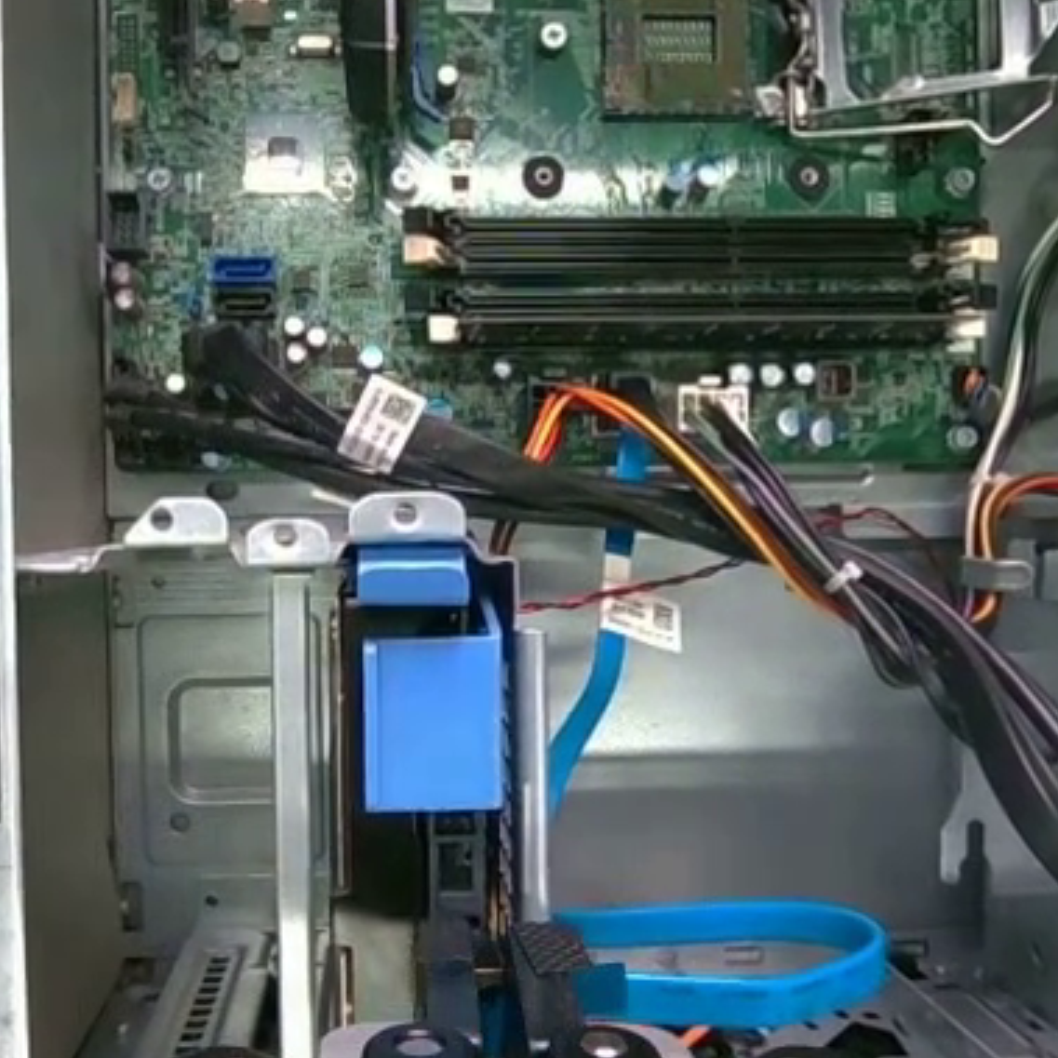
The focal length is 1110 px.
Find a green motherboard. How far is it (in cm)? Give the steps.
Position in the image: (590, 43)
Opposite edges: (110, 164), (978, 164)
Span in pixels = 978 − 110 = 868 px
Physical span ≈ 24.4 cm
Depth = focal length × physical span / span in pixels = 1110 × 24.4 / 868 = 31.2 cm
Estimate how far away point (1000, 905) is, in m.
0.313
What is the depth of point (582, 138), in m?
0.308
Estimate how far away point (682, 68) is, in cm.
30.8
